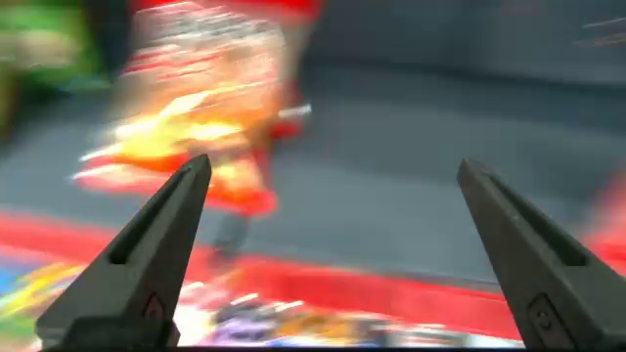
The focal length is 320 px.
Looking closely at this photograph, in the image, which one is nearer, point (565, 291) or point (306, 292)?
point (565, 291)

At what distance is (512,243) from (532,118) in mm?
466

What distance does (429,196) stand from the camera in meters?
0.328

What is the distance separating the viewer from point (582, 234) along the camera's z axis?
307 mm

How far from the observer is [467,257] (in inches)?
10.78

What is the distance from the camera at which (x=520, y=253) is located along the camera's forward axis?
87 mm

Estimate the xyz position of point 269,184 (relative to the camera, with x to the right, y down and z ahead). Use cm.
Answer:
(-4.2, 0.2, 32.0)

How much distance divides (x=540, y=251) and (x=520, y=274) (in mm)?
10

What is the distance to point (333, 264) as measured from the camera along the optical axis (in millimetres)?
257

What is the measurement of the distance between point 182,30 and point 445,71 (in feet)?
1.124

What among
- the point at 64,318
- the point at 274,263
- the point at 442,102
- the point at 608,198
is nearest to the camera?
the point at 64,318

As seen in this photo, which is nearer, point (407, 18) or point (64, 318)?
point (64, 318)

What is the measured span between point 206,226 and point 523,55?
1.498 feet

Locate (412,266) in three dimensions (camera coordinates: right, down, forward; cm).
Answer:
(8.4, 7.0, 26.3)

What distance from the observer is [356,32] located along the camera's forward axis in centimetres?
41.9

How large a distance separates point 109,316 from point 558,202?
0.414 m

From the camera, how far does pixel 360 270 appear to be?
10.03 inches

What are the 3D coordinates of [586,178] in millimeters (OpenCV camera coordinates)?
(330, -6, 372)

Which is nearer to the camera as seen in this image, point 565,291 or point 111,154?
point 565,291

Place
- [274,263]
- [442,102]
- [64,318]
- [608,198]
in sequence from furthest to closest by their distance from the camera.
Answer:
[442,102], [608,198], [274,263], [64,318]

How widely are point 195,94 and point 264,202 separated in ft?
0.387

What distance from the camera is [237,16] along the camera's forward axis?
0.312m

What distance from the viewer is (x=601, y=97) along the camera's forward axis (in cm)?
44.5
